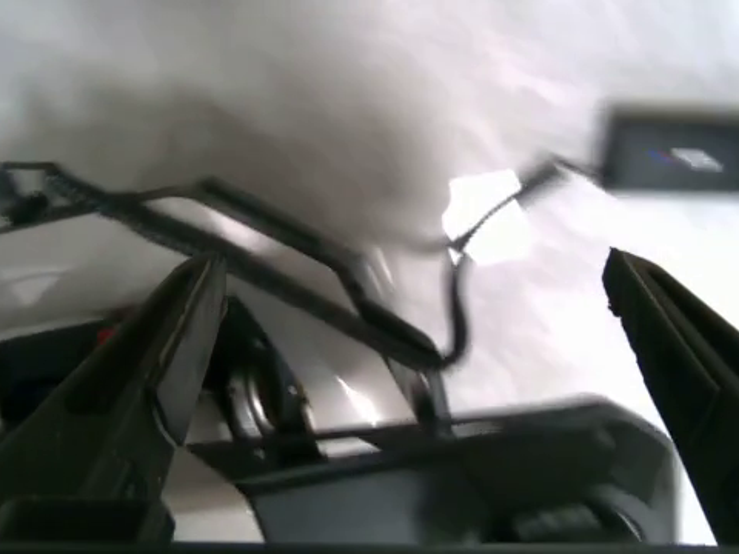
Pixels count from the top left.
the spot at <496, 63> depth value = 59 cm.
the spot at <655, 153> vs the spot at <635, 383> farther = The spot at <635, 383>.
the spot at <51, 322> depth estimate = 45 cm.
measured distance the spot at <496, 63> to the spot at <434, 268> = 27 cm.
